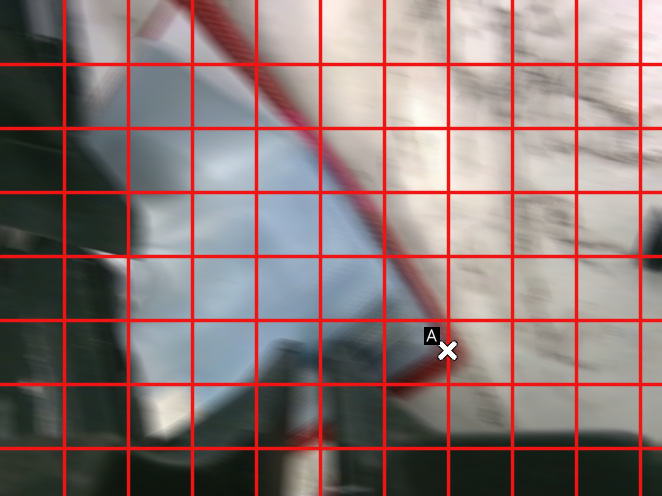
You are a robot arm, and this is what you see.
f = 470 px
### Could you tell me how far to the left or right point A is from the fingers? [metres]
right by 0.042 meters

